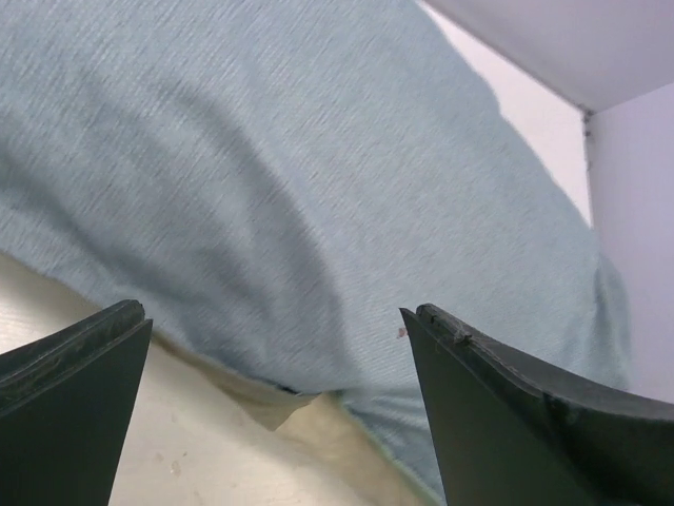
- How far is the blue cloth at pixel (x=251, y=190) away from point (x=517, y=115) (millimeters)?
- ~639 mm.
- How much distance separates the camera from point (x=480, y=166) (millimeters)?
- ~321 mm.
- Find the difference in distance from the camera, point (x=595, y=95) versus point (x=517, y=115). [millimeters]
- ~116 mm.
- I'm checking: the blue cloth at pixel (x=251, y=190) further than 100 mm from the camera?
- Yes.
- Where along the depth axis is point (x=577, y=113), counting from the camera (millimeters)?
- ~882 mm.
